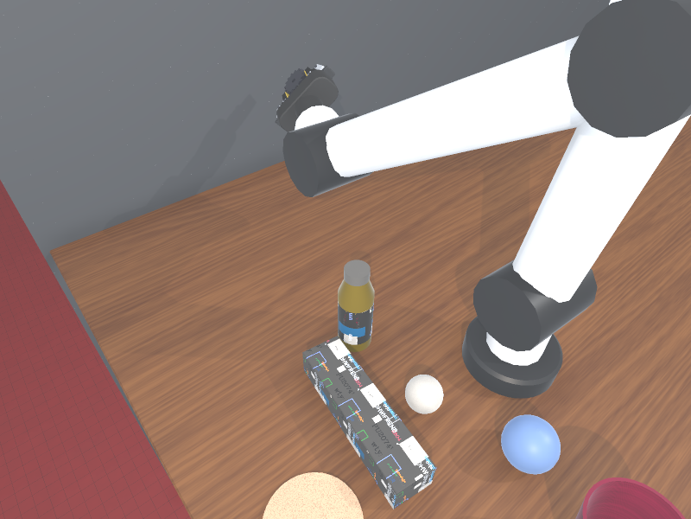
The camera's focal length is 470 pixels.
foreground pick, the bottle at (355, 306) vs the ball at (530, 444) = the ball
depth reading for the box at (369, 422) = 48.4 cm
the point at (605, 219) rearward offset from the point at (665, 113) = 9.3 cm
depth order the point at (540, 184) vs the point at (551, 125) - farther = the point at (540, 184)
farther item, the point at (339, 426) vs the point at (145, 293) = the point at (145, 293)
